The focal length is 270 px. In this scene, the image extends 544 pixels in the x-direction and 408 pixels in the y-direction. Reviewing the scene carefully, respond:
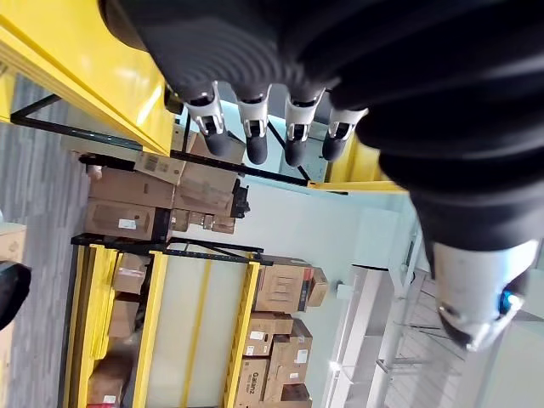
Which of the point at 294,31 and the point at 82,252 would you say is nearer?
the point at 294,31

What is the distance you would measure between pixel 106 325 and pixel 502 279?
2.293 m

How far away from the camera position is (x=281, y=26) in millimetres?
58

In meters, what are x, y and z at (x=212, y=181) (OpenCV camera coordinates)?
(-0.407, -0.234, 1.646)

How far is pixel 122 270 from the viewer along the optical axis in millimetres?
1801

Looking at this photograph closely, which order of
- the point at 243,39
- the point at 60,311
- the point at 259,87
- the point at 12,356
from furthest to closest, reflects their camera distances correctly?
the point at 60,311 → the point at 12,356 → the point at 259,87 → the point at 243,39

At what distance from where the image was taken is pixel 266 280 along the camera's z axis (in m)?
2.224

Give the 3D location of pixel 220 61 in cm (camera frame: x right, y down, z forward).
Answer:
(-1.6, -4.5, 7.7)

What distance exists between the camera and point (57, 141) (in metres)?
1.413

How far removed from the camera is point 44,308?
5.066 feet

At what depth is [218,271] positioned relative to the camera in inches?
89.29

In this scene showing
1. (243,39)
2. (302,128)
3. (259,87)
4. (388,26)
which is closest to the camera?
(388,26)

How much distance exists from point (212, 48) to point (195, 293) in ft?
7.791

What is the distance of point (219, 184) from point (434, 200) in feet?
5.446

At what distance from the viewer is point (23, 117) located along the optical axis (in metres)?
0.790

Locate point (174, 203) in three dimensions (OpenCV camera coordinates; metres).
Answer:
(-0.742, -0.113, 1.918)

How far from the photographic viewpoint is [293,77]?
0.076m

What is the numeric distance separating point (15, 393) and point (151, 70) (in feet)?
6.051

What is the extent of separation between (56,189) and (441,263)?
1894 millimetres

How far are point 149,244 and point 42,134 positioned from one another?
0.874 m

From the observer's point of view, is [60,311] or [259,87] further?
[60,311]

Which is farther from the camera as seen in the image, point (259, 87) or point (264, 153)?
point (264, 153)

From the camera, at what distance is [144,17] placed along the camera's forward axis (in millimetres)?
64
